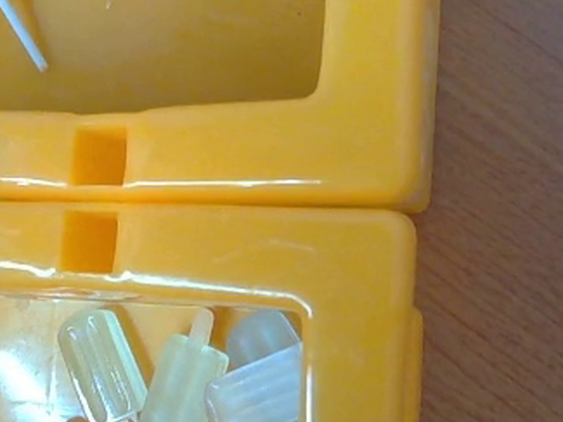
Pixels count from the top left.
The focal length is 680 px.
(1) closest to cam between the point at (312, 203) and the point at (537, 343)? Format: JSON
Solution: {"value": "point at (312, 203)"}
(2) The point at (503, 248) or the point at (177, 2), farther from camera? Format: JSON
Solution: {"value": "point at (177, 2)"}
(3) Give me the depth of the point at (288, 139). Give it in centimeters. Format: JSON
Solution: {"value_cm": 7.7}
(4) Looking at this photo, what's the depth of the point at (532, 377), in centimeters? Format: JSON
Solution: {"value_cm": 13.0}
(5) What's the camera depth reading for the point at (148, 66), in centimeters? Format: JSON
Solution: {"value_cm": 16.9}
